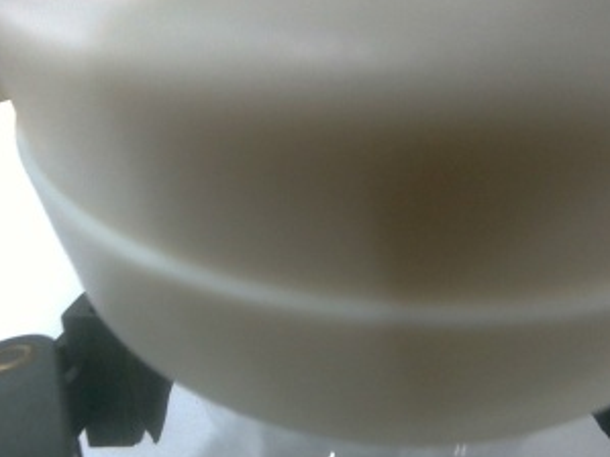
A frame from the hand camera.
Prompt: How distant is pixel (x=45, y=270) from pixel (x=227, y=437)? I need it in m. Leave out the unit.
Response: 0.101

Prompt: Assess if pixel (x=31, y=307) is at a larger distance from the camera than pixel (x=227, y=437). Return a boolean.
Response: true

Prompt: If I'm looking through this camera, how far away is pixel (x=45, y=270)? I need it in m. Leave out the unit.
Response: 0.170

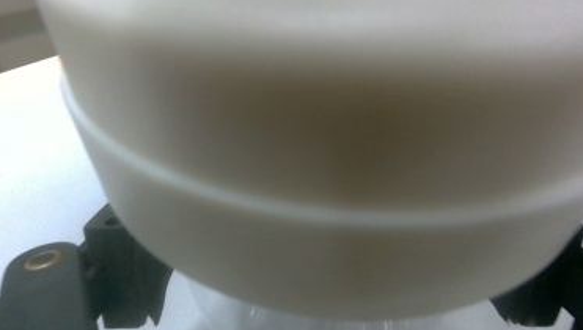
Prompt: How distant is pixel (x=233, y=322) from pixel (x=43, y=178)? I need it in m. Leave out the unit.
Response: 0.130

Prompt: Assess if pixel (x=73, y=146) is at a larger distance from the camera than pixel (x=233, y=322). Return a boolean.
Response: true

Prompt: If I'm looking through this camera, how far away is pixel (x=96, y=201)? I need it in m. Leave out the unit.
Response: 0.159

